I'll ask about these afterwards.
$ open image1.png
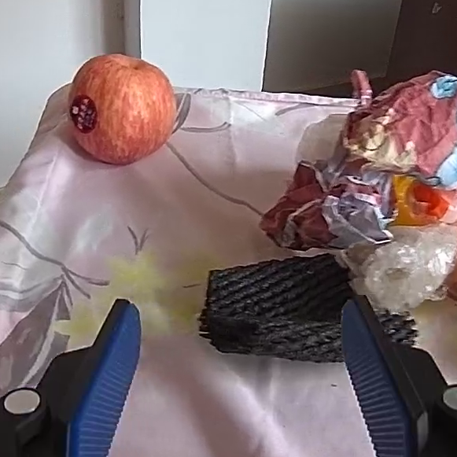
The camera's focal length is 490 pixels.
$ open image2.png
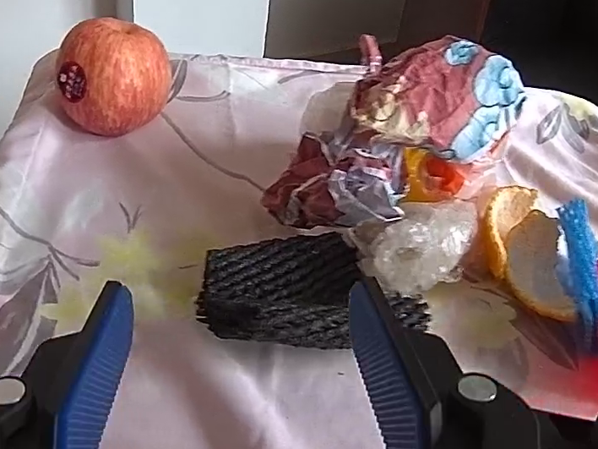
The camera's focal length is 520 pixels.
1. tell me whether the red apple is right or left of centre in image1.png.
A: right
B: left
B
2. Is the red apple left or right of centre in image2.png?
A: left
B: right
A
